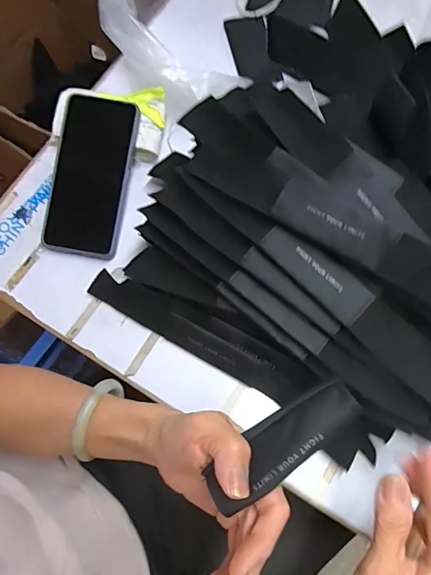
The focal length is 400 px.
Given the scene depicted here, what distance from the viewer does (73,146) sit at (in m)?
0.479

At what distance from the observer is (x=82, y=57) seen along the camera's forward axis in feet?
3.962

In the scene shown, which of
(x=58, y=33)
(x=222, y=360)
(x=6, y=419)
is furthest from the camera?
(x=58, y=33)

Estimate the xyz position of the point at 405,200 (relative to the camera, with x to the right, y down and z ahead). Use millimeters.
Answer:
(170, -72, 365)

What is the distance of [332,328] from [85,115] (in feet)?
1.132

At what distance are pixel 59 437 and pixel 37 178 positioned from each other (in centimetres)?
29.3

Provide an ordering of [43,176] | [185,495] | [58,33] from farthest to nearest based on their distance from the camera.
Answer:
1. [58,33]
2. [43,176]
3. [185,495]

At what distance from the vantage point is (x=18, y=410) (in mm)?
320

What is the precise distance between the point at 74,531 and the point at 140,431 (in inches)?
5.52

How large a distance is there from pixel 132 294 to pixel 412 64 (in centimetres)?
35.3

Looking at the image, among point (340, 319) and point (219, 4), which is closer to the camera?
point (340, 319)

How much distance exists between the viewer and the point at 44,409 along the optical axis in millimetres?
321

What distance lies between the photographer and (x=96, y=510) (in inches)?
14.64

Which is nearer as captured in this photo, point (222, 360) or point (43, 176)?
point (222, 360)

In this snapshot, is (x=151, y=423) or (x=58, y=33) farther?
(x=58, y=33)

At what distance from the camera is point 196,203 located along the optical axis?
1.249 feet

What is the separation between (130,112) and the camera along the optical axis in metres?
0.463

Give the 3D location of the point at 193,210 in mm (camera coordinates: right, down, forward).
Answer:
(-18, -64, 381)

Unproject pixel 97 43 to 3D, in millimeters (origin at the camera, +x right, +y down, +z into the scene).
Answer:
(-295, -602, 1173)

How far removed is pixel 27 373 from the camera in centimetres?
34.2

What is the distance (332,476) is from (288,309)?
168 mm

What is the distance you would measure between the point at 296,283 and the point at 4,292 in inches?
11.96

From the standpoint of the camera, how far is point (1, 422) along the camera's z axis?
32.1cm
